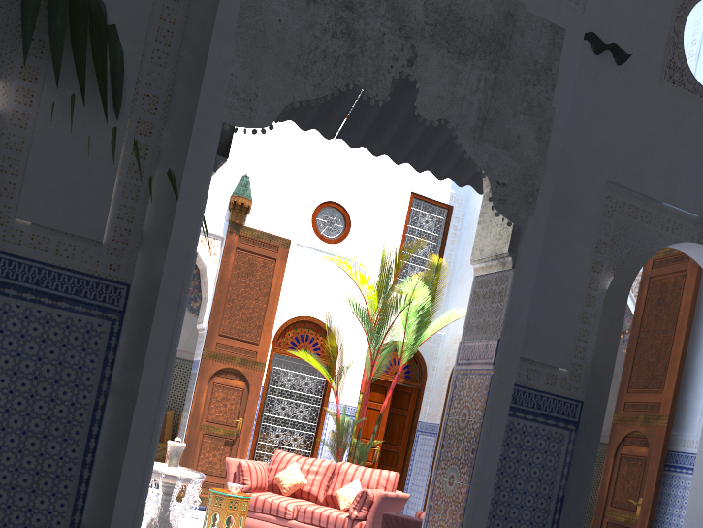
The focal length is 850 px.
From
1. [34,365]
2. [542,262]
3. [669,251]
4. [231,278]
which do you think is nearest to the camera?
[34,365]

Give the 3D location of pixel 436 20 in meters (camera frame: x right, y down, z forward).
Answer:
(0.28, -0.77, 2.97)

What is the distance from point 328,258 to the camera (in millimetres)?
7333

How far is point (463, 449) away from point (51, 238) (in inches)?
60.0

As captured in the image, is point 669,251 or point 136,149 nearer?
point 136,149

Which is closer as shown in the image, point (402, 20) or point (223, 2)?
point (223, 2)

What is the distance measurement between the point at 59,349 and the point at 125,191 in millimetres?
541

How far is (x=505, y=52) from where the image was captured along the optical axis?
10.0 ft

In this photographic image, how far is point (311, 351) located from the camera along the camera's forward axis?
24.2 ft

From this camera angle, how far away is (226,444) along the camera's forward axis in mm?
7390

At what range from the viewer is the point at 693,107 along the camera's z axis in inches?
147

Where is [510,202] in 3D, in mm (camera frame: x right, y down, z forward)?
(548, -205, 3010)

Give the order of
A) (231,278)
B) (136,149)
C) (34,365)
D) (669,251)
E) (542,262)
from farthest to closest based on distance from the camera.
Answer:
(231,278) → (669,251) → (542,262) → (136,149) → (34,365)

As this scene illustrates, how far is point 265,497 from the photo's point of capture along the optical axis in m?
6.30

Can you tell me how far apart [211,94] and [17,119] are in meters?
0.60

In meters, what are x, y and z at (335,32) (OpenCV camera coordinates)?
(-0.05, -0.70, 2.83)

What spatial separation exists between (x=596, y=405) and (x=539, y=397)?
0.76ft

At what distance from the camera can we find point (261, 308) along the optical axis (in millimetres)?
7655

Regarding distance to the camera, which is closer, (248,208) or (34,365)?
(34,365)

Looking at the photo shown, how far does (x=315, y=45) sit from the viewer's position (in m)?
2.80

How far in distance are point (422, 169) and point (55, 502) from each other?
2221mm

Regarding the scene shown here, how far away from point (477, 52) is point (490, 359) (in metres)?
1.02

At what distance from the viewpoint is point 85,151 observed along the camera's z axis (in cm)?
277
